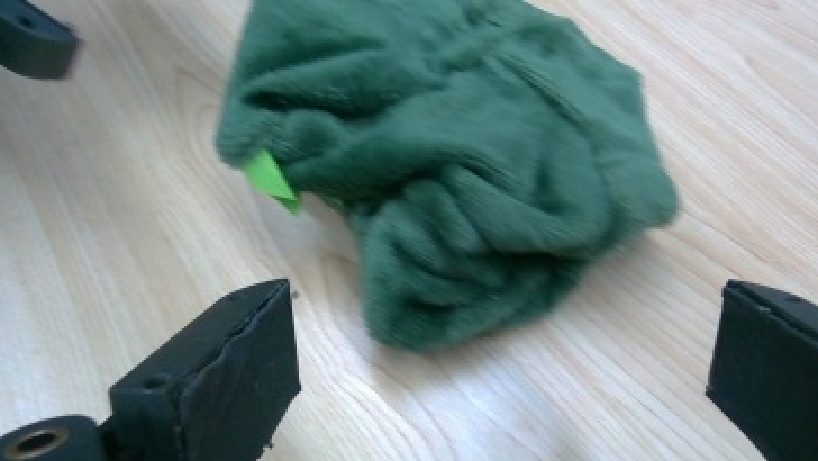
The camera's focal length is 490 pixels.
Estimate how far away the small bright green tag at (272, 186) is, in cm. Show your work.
True size ≈ 2.1 cm
Endpoints: (252, 156), (289, 212)
Size in the image = √((289 − 252)² + (212 − 156)²) = 67 px
Depth = focal length × true size / size in the image = 490 × 2.1 / 67 = 15.4 cm
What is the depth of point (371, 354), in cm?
16.4
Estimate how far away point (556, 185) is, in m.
0.14
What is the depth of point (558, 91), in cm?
15.7
